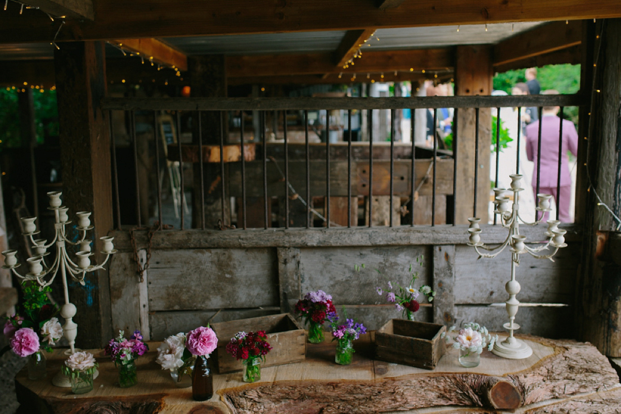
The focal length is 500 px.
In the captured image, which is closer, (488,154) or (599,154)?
(599,154)

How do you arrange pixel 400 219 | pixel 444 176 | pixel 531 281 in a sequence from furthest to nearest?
pixel 400 219
pixel 444 176
pixel 531 281

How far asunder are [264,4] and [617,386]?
8.78 ft

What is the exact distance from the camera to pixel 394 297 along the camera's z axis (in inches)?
115

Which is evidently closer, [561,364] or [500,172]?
[561,364]

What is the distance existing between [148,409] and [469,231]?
5.91 feet

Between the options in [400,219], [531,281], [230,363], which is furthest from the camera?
[400,219]

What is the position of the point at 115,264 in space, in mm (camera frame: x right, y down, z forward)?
(-1183, 349, 3053)

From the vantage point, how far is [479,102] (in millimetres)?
2967

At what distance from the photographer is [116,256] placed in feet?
10.0

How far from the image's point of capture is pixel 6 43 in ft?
9.10

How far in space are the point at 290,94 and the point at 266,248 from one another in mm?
10463

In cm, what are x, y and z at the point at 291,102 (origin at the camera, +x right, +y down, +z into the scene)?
(-11, -61, 296)

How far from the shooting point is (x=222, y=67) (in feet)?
15.4

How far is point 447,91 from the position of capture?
41.4 ft

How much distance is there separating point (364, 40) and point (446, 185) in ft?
5.52

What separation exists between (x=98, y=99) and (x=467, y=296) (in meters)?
2.51

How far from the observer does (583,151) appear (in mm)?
2996

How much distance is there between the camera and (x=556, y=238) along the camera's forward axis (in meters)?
2.58

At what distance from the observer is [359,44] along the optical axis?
3719mm

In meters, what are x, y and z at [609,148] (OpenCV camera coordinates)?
(1.69, -0.33, 2.84)

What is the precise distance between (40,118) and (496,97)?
11.8 meters

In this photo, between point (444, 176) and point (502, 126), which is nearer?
point (444, 176)
